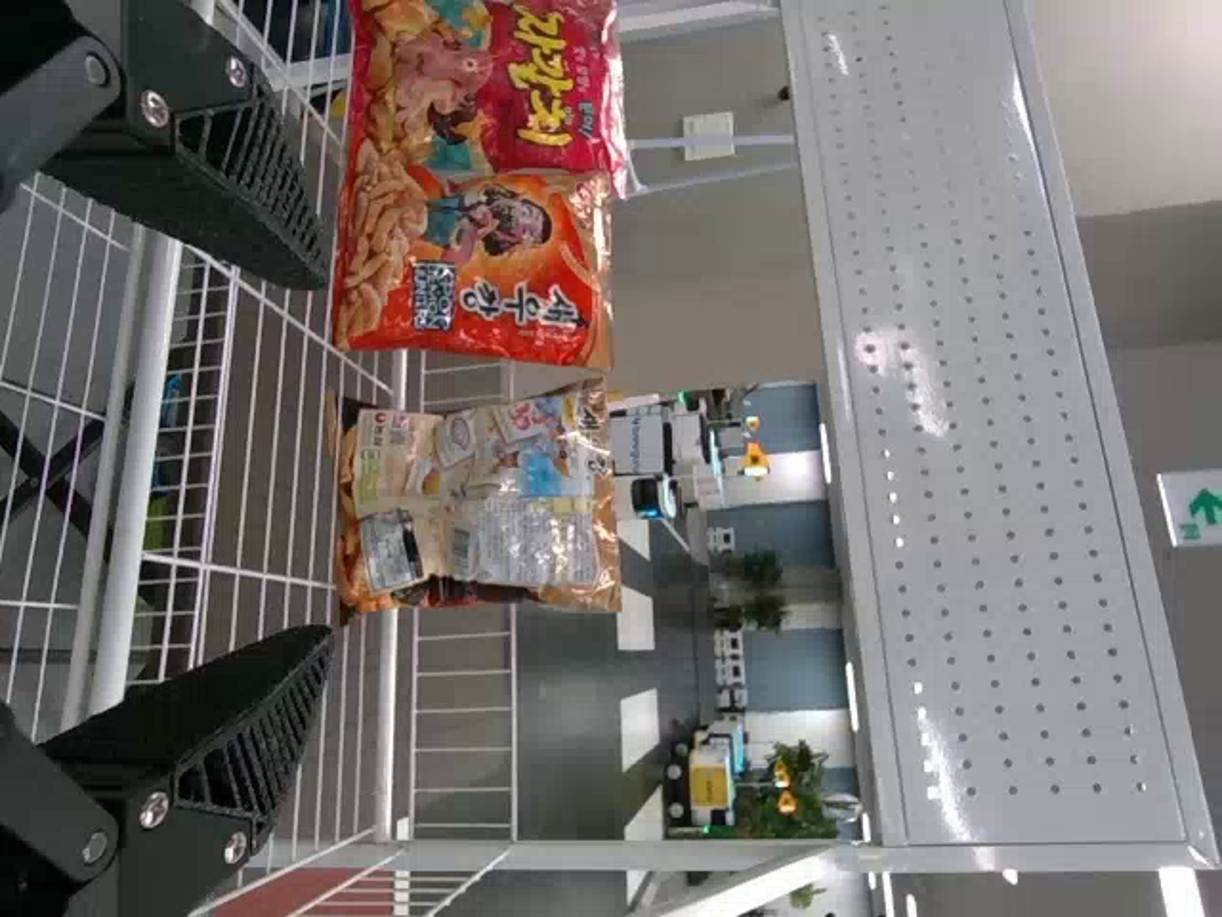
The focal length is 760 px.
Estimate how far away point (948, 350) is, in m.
0.55
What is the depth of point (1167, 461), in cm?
224.4
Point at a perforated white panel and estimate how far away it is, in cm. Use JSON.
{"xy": [995, 478], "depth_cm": 51.9}
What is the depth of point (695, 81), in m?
1.84
